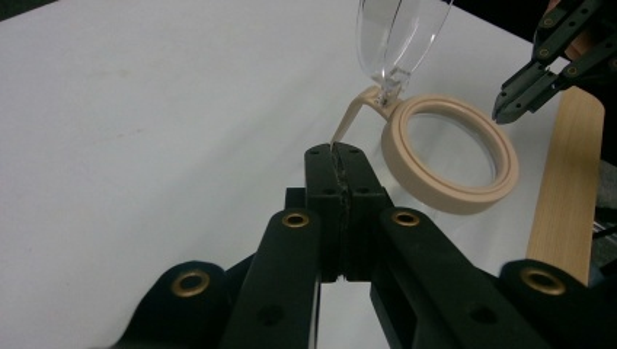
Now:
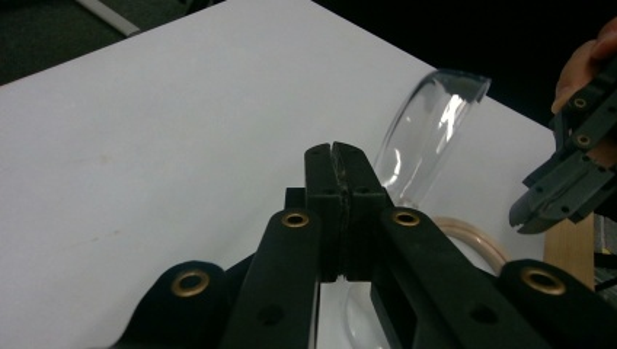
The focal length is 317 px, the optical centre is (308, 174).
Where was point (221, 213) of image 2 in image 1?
[233, 119]
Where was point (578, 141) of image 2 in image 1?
moved
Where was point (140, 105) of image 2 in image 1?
[155, 30]
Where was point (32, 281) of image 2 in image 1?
[71, 165]
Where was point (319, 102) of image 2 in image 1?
[325, 30]
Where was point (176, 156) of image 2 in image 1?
[190, 72]
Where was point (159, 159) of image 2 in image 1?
[174, 74]
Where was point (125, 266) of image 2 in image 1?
[149, 158]
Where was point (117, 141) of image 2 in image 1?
[135, 59]
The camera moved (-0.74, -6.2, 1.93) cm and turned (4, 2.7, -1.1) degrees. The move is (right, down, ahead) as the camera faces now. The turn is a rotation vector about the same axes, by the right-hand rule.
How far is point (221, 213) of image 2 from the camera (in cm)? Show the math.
In image 1: (233, 119)
Lens distortion: small
Without the rotation = (233, 119) rotated by (-4, -2.7, 1.1) degrees = (219, 139)
Shift in y = 139 - 213 = -74 px
Pixels from centre = 139 - 174 = -35 px
Depth = (focal length * move down - pixels from centre * move ahead) / shift = (317 * (-6.2) - (-35) * 1.93) / (-74) = (-1965.4 - (-67.55)) / (-74) = -1897.85 / (-74) = 25.6 cm
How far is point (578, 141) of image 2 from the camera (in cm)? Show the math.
In image 1: it moved, so can't triangulate
Depth by eye: about 14.8 cm
